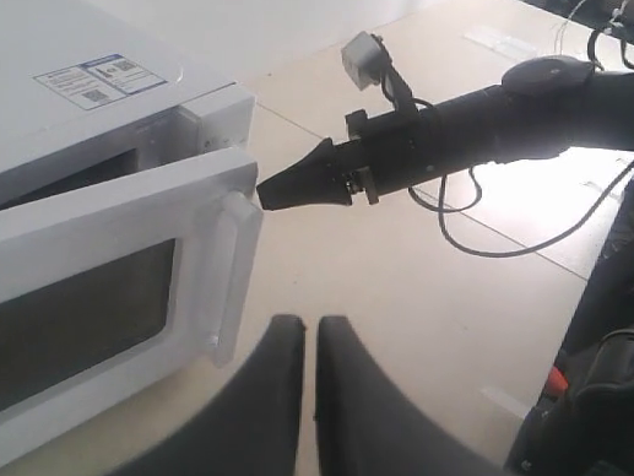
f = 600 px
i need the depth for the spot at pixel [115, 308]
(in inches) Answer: 17.5 inches
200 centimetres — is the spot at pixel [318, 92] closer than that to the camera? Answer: yep
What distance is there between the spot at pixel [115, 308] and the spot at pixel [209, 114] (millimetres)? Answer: 180 millimetres
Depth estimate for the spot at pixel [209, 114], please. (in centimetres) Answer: 51.4 centimetres
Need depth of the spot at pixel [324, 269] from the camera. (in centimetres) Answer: 77.3 centimetres
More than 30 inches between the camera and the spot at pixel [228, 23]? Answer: yep
